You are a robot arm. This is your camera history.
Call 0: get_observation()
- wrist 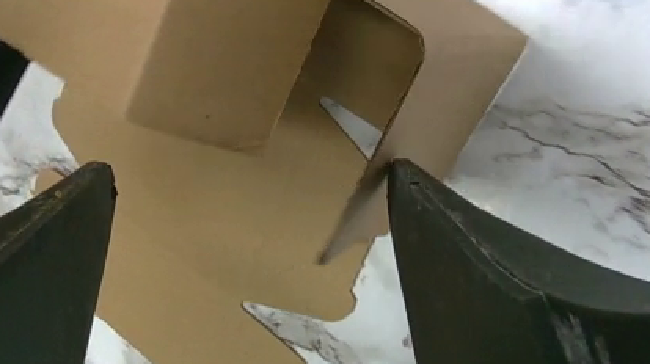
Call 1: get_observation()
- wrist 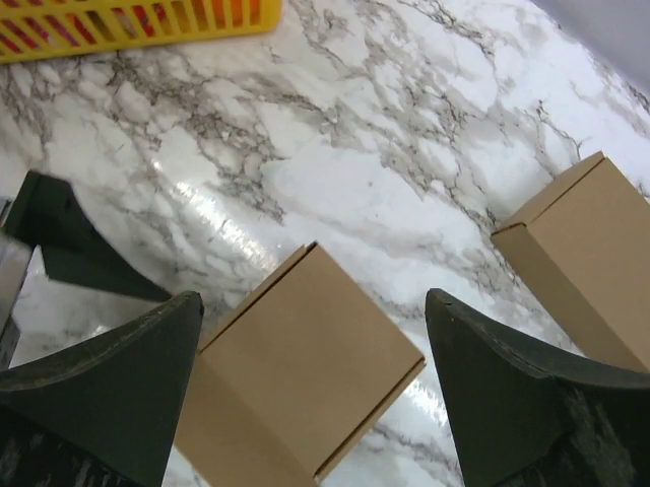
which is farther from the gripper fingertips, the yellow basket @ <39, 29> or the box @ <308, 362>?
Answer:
yellow basket
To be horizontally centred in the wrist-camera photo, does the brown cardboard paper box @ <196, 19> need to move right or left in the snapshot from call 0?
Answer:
right
